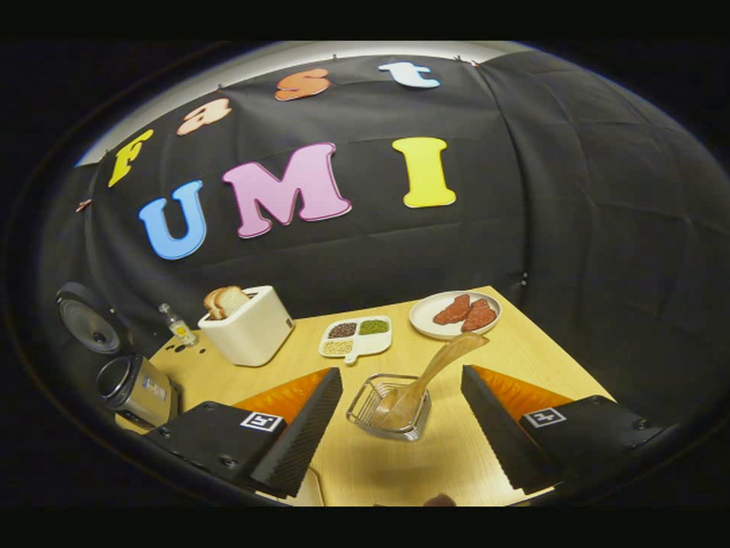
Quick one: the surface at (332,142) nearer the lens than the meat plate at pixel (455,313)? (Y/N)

N

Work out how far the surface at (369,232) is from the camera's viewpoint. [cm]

Roughly 64.3 centimetres

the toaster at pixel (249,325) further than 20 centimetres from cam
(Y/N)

Y

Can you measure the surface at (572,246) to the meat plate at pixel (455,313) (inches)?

Roughly 20.9 inches

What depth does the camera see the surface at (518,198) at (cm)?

Roughly 59.1 centimetres

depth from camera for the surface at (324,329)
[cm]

Roughly 55.4 centimetres

